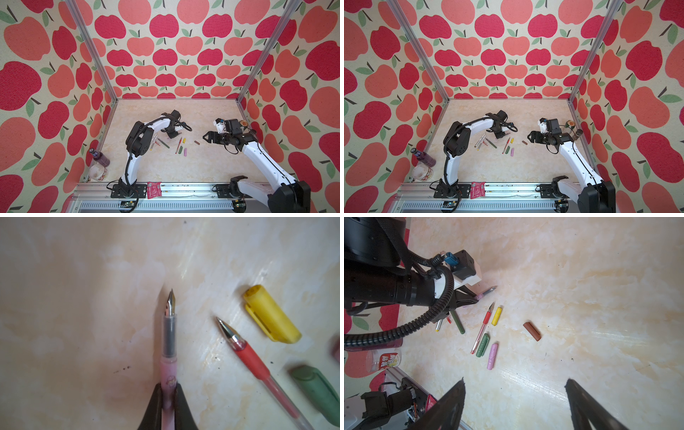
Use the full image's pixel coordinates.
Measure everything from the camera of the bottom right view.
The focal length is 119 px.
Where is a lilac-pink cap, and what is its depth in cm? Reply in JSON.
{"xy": [492, 356], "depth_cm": 27.5}
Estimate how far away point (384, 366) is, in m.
0.479
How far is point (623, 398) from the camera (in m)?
0.169
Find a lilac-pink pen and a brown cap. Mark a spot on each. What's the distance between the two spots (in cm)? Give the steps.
Lilac-pink pen: at (480, 295), depth ≈ 31.2 cm
Brown cap: at (531, 331), depth ≈ 23.2 cm
Offset in the image plane ≈ 14.7 cm
Depth offset = 31.2 - 23.2 = 8.0 cm
Distance = √(offset in the image plane² + depth offset²) = √(14.7² + 8.0²) = 16.7 cm
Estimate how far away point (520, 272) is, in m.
0.264
